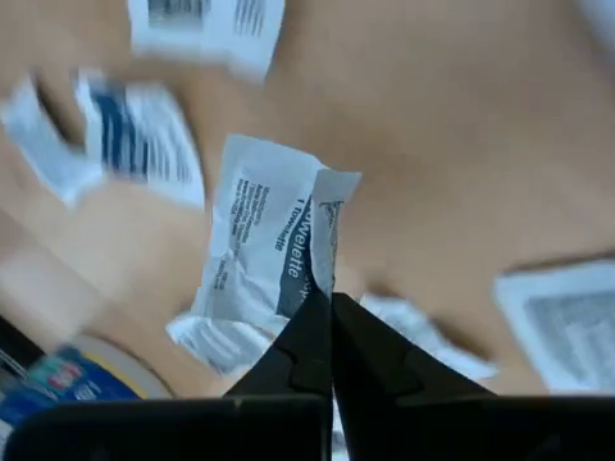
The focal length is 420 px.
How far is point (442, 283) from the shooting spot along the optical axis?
13.2 centimetres

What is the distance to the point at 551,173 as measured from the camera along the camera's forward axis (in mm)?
101

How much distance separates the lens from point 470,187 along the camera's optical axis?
0.364 feet

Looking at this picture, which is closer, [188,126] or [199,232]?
[188,126]

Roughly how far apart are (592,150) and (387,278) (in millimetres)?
67

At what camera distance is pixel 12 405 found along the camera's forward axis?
8.91 inches

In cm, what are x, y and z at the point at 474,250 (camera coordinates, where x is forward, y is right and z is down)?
(12.1, 4.8, 0.6)

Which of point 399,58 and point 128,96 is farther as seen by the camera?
point 128,96

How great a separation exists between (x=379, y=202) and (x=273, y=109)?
0.042 m

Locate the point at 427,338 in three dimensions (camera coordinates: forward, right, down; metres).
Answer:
(0.143, 0.041, 0.037)

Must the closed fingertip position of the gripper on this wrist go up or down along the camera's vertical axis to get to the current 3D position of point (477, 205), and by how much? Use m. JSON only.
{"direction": "up", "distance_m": 0.027}

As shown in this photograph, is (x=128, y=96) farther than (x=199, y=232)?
No

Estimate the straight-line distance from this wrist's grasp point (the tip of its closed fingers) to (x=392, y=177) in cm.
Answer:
4.1

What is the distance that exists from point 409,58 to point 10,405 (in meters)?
0.272

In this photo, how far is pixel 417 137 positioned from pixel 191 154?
7.6 cm

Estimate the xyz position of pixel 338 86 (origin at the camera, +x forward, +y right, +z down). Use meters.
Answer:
(0.110, 0.008, -0.038)

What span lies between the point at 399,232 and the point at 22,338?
1.164ft

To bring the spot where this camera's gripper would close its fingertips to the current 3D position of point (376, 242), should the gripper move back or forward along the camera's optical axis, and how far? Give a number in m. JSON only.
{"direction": "forward", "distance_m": 0.024}

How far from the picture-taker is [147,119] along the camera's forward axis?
5.52 inches

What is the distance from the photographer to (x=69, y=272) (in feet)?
0.782

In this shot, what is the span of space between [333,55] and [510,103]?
0.143 ft

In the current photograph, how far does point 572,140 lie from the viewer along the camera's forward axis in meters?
0.095

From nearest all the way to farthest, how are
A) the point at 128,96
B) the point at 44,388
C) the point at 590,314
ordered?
1. the point at 590,314
2. the point at 128,96
3. the point at 44,388

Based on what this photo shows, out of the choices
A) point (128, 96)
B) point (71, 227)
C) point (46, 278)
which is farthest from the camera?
point (46, 278)

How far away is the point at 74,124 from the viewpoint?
0.163 m

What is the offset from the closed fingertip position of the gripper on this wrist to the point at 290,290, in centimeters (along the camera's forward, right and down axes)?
(0.1, -0.9, -0.4)

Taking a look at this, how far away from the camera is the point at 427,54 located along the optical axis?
0.320 feet
